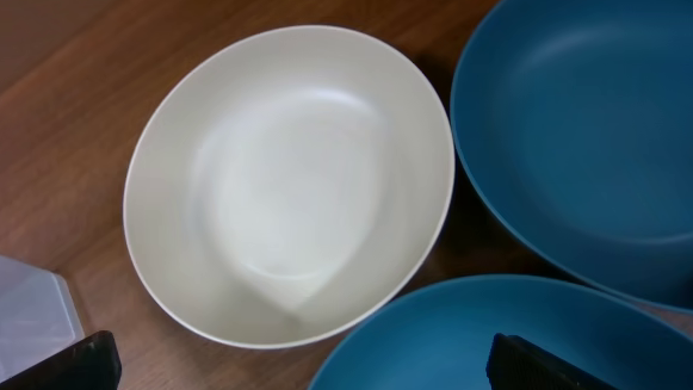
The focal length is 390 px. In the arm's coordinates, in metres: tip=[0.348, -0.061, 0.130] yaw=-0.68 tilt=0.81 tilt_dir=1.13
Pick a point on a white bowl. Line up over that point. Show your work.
White bowl: at (291, 175)
Where the gripper would land: (367, 351)
Error right in the image ≈ -0.053 m
Error up in the image ≈ 0.118 m
Image right, in the arm's axes = (cos(yaw), sin(yaw)) = (cos(-0.68), sin(-0.68)) = (0.778, -0.629)
Image up, in the arm's axes = (-sin(yaw), cos(yaw)) = (0.629, 0.778)
Move = error right × image right + error up × image up = -0.053 × (0.778, -0.629) + 0.118 × (0.629, 0.778) = (0.033, 0.125) m
Target = tip + move = (0.348, -0.061) + (0.033, 0.125) = (0.381, 0.064) m
Length of the move = √(0.033² + 0.125²) = 0.129 m
Already lined up (within 0.02 m)? 0.129 ≥ 0.02, so no
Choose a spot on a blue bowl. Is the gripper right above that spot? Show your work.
Blue bowl: at (575, 97)
Where the gripper would land: (367, 351)
Error right in the image ≈ 0.135 m
Error up in the image ≈ 0.151 m
Image right, in the arm's axes = (cos(yaw), sin(yaw)) = (cos(-0.68), sin(-0.68)) = (0.778, -0.629)
Image up, in the arm's axes = (-sin(yaw), cos(yaw)) = (0.629, 0.778)
Move = error right × image right + error up × image up = 0.135 × (0.778, -0.629) + 0.151 × (0.629, 0.778) = (0.200, 0.033) m
Target = tip + move = (0.348, -0.061) + (0.200, 0.033) = (0.548, -0.028) m
Length of the move = √(0.200² + 0.033²) = 0.203 m
Lined up (within 0.02 m)? 0.203 ≥ 0.02, so no
